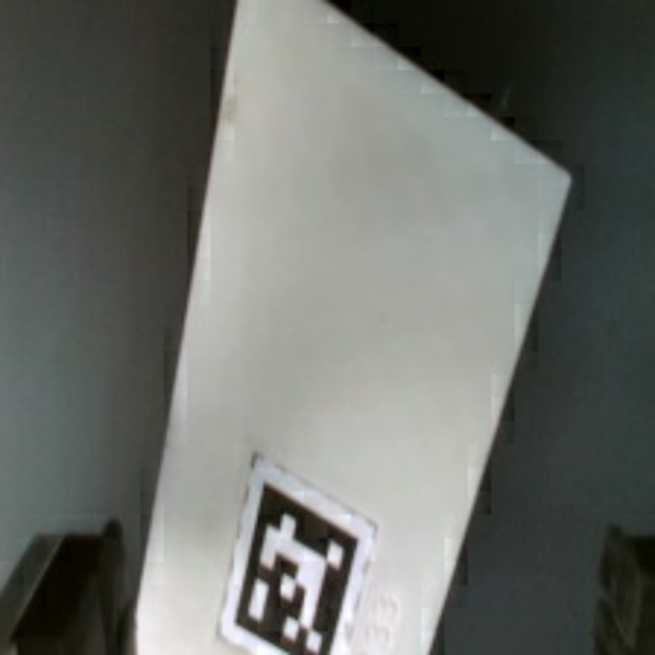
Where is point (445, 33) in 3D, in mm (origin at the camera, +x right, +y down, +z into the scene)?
(26, -37, 105)

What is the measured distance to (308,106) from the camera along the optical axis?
7.9 centimetres

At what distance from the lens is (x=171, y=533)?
0.094 metres

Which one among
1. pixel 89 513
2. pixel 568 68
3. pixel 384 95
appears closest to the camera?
pixel 384 95

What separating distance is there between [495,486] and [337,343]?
2.42 inches

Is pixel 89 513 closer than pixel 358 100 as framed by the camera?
No

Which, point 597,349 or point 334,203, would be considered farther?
point 597,349

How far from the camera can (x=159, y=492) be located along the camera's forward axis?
92 millimetres

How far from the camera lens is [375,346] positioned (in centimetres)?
8.6

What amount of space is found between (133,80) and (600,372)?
122 mm

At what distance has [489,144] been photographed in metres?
0.079

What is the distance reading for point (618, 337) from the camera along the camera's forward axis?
4.59 inches

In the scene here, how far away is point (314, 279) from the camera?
8.4 centimetres

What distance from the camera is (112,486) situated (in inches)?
4.96

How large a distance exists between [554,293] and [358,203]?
0.061 metres

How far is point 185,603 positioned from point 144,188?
0.055 m

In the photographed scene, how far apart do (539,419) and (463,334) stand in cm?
4.8

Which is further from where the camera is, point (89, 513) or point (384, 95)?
point (89, 513)

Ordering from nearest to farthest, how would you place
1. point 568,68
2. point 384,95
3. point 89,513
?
point 384,95 < point 568,68 < point 89,513

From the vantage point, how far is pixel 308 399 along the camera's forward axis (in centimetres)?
8.8

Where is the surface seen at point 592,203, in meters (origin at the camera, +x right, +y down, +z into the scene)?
(0.062, -0.016, 0.111)

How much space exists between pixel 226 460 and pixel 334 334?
0.026 metres

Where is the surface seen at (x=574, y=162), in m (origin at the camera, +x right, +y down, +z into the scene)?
(0.057, -0.021, 0.109)
